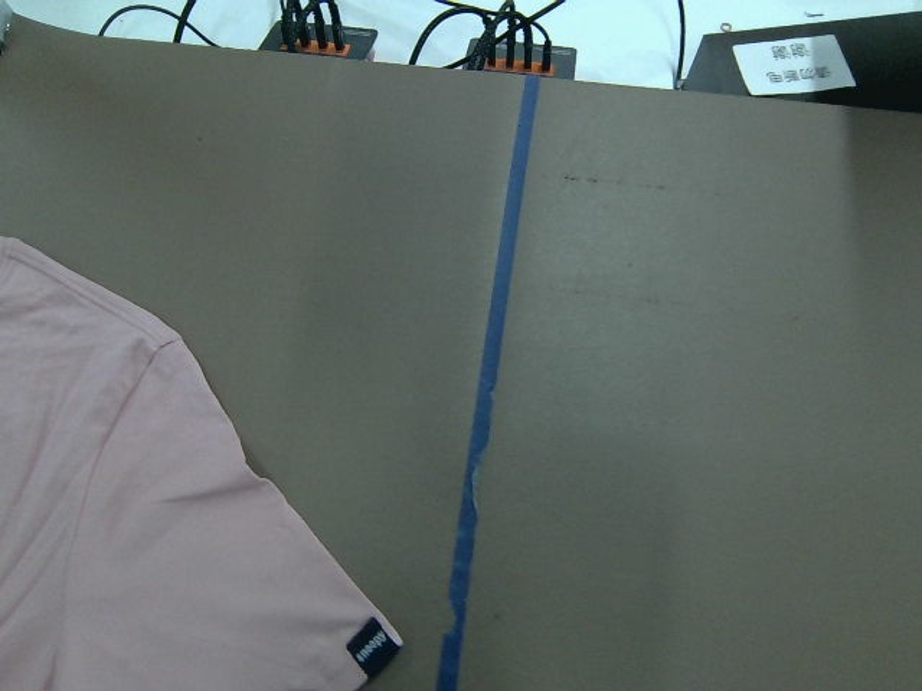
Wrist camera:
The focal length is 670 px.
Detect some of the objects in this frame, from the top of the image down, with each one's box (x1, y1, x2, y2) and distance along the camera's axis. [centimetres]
black box: [683, 13, 922, 112], 49.6 cm
black power strip: [259, 22, 377, 62], 56.6 cm
black power strip: [468, 39, 576, 79], 55.6 cm
pink cloth: [0, 238, 399, 691], 35.5 cm

